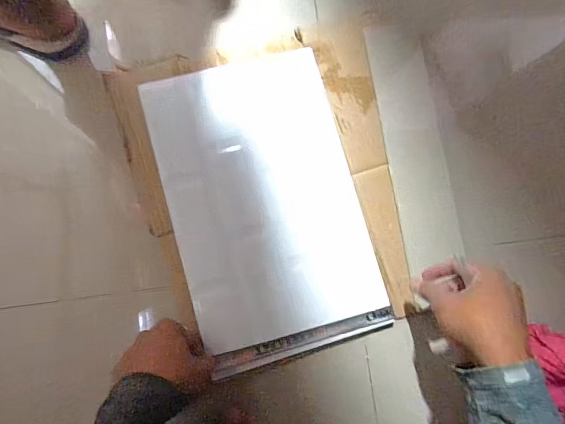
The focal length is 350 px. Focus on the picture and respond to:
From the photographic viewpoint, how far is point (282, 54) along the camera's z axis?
1.632 ft

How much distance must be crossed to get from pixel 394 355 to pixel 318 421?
134mm

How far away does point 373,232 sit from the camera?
0.492 m

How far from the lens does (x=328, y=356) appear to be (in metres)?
0.482

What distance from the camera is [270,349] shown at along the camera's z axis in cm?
44.6

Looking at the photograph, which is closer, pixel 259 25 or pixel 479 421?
pixel 479 421

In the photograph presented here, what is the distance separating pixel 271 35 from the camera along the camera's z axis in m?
0.498

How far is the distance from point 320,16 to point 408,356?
0.502m

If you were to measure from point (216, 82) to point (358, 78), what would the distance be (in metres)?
0.204

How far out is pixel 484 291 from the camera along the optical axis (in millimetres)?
360

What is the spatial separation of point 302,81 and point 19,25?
370 millimetres

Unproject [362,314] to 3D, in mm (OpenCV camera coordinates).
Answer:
(105, 137, 468)

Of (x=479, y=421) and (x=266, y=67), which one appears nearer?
(x=479, y=421)

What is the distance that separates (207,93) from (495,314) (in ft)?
1.390

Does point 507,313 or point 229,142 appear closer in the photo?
point 507,313

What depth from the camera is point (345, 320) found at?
465 mm

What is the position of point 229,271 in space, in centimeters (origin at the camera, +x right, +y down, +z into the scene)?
(-7.0, 7.7, 45.1)

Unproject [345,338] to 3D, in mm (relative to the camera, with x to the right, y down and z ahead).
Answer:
(83, 167, 466)

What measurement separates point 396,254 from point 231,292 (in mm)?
233

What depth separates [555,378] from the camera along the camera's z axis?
17.27 inches

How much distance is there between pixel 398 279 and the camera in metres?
0.488
